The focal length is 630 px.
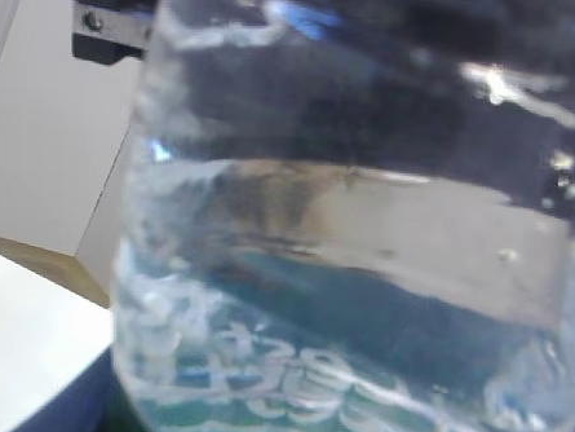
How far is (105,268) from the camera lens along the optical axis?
1.956 metres

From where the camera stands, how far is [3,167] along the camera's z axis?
6.123 feet

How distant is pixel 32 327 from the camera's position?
718 millimetres

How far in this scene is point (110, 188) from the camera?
6.426ft

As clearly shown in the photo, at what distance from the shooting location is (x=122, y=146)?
1.914m

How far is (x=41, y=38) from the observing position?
1728mm

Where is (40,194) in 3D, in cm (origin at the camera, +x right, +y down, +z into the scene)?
(-74.6, -6.5, 192.9)

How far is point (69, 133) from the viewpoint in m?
1.864

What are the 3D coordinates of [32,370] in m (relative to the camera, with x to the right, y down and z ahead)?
(-0.262, 0.159, 0.660)

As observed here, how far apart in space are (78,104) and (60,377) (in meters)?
1.310

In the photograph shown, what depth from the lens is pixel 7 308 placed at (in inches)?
28.60

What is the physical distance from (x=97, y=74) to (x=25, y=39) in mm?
202

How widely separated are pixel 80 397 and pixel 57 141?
190.3cm

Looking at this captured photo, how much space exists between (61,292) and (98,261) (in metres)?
1.216

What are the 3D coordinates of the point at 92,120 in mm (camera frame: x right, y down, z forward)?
(-571, -278, 1861)

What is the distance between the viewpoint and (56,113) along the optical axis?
1.828 meters
